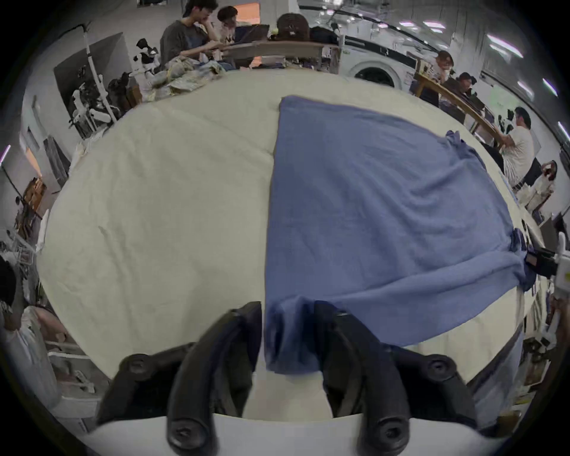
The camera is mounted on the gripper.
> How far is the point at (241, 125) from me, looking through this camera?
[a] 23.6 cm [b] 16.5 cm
a
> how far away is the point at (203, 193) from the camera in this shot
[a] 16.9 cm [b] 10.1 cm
a
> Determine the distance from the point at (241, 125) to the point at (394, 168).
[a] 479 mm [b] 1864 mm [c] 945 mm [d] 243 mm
d
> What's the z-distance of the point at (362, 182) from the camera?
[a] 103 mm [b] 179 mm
b
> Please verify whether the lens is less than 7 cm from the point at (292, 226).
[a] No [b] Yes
a
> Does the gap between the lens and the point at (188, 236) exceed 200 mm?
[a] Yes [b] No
b
